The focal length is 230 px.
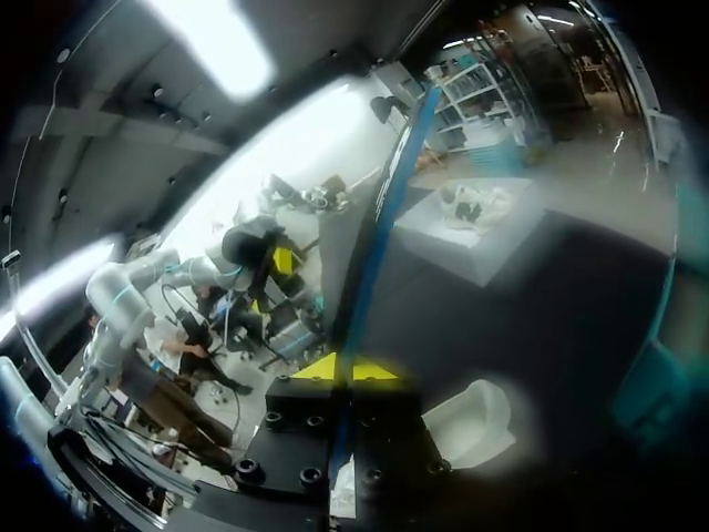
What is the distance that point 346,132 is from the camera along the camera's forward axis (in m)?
4.07

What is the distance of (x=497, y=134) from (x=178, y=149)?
4.96 m

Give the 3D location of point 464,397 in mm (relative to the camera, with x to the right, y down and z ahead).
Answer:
(131, 143, 207)

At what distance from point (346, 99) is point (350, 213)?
370.6cm

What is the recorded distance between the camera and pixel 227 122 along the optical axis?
339.3cm

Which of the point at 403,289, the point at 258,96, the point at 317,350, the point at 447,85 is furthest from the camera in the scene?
the point at 258,96

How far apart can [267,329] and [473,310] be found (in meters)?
2.02

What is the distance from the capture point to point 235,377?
251.8 centimetres

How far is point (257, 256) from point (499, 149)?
8.048 ft

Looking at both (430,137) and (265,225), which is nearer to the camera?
(265,225)

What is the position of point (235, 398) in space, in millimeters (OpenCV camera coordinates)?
(-1250, 1453, 2109)

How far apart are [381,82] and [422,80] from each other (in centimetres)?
89.9

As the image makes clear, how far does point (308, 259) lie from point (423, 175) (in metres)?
2.97

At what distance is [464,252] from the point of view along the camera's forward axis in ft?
1.34

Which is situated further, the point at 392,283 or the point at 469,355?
the point at 392,283

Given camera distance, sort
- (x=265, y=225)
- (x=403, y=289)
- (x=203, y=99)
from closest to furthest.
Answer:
(x=265, y=225) → (x=403, y=289) → (x=203, y=99)

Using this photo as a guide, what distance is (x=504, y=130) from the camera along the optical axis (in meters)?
1.71

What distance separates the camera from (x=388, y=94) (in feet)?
12.94

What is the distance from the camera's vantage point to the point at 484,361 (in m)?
0.30

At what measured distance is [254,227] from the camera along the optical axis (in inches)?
17.04

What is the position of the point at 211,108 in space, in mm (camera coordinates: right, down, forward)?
(-2243, -2646, 2687)

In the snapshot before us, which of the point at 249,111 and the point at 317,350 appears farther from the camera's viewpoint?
the point at 249,111

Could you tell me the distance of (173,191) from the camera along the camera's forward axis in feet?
12.58
